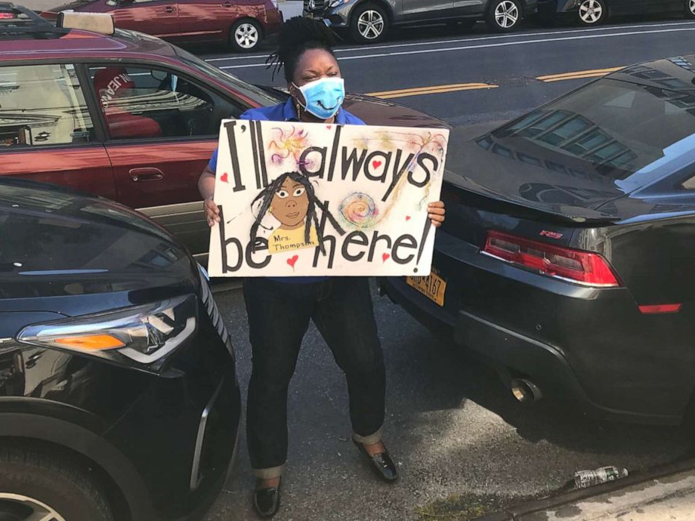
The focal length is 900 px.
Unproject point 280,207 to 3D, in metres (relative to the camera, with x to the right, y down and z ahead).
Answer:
(-0.22, -0.17, 2.91)

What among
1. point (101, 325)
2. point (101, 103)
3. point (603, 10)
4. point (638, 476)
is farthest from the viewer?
point (603, 10)

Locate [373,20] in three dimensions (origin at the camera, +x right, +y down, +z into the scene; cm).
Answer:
(46, -424, 1593)

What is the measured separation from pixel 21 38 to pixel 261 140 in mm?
2667

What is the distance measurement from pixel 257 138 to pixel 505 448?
1767 mm

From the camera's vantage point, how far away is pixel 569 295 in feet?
10.4

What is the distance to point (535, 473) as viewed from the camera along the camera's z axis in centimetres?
359

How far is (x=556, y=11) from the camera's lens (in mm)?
17552

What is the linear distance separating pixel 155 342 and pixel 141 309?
11 cm

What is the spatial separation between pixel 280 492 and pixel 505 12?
15167 millimetres

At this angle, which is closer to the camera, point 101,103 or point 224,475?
point 224,475

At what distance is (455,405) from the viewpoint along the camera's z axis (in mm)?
4092

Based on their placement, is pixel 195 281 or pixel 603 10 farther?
pixel 603 10

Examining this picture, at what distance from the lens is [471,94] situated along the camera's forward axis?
11018 millimetres

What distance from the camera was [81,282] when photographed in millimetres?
2602

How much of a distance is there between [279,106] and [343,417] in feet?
5.02

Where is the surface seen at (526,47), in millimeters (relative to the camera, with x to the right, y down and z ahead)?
(2922, -3479, 14823)

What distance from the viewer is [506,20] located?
17.2 metres

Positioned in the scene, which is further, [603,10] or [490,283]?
[603,10]

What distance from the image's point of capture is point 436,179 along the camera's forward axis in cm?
302

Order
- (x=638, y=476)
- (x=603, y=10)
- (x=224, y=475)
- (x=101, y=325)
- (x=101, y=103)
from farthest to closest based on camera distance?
(x=603, y=10) > (x=101, y=103) > (x=638, y=476) > (x=224, y=475) > (x=101, y=325)

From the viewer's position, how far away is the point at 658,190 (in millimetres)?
3355

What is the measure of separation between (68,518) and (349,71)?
35.4ft
